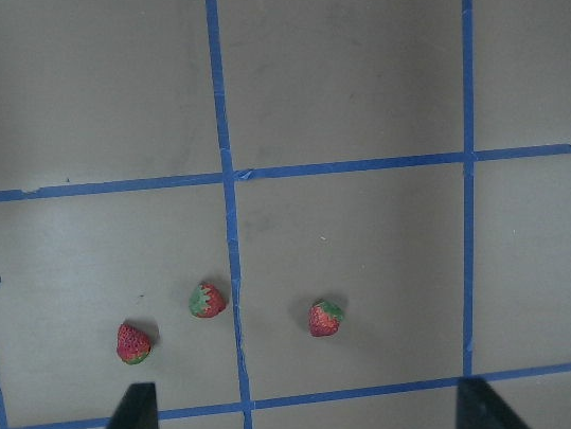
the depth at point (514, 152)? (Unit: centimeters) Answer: 49.0 centimeters
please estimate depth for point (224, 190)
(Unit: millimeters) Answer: 462 millimeters
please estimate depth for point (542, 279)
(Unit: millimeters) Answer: 519 millimeters
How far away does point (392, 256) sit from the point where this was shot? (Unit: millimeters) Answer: 495 millimeters
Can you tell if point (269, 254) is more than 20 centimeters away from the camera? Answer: yes
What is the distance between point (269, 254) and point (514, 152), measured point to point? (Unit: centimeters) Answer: 26.0 centimeters
